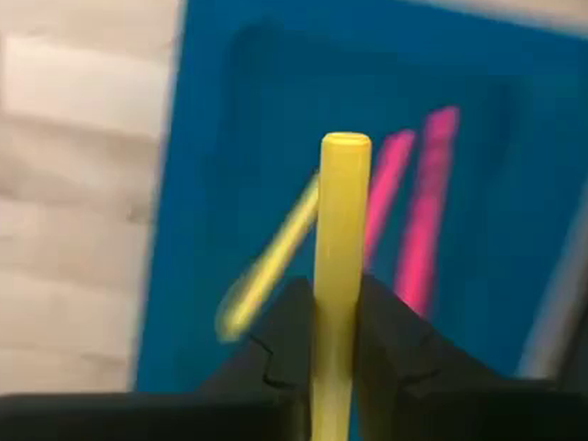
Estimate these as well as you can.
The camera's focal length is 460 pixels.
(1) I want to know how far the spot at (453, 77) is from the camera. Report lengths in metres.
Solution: 0.251
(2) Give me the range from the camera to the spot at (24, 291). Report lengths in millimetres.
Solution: 281
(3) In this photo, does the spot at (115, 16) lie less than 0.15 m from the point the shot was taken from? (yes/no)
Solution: No.
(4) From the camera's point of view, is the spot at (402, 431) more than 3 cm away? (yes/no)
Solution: Yes.
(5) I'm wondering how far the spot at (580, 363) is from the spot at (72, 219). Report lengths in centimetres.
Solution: 32.4
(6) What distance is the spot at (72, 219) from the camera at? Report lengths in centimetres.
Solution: 27.0
